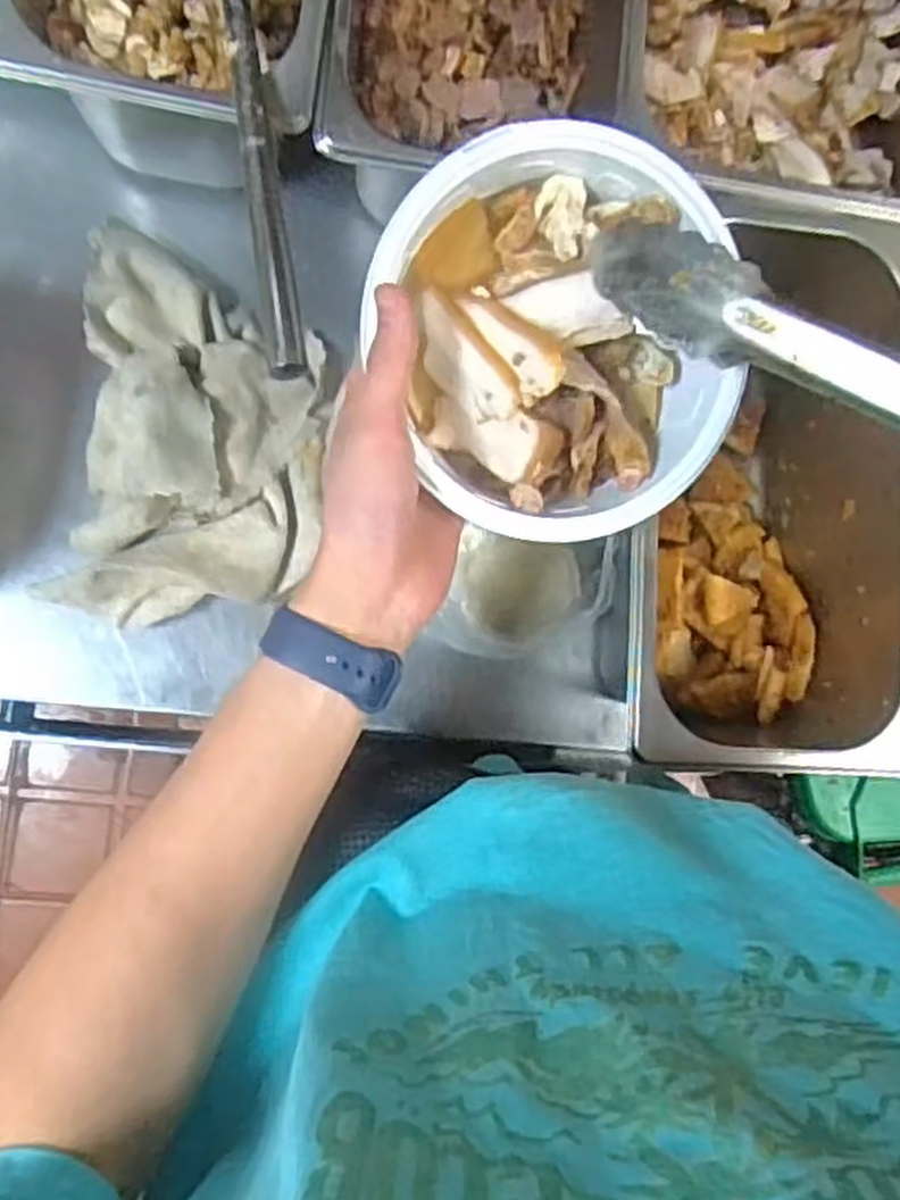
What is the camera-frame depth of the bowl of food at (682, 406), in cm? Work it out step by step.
Edge pixels: (556, 120), (556, 544)
Actual size parallel to the image plane ≈ 18.9 cm
Size in the image = 544 - 120 = 424 px
Focal length ≈ 910 px
Distance = focal length × actual size / size in the image = 910 × 18.9 / 424 = 40.6 cm
